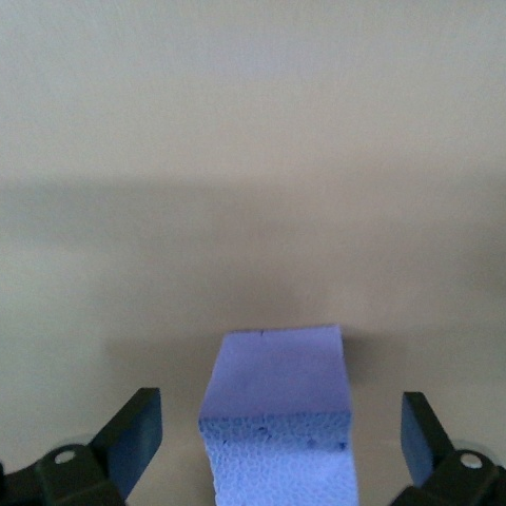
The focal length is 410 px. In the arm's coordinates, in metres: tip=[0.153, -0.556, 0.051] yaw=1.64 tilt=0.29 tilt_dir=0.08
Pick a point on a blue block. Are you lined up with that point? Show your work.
Blue block: at (275, 416)
Where the gripper would land: (282, 412)
Offset right in the picture ≈ -0.002 m
Offset up in the picture ≈ 0.004 m
Picture right, in the arm's axes = (cos(yaw), sin(yaw)) = (cos(1.64), sin(1.64)) = (-0.069, 0.998)
Picture up, in the arm's axes = (-sin(yaw), cos(yaw)) = (-0.998, -0.069)
Move = offset right × picture right + offset up × picture up = -0.002 × (-0.069, 0.998) + 0.004 × (-0.998, -0.069) = (-0.004, -0.002) m
New position = tip + move = (0.153, -0.556) + (-0.004, -0.002) = (0.149, -0.558) m
Distance to move = √((-0.004)² + (-0.002)²) = 0.004 m
Lined up (within 0.02 m)? 0.004 < 0.02, so yes
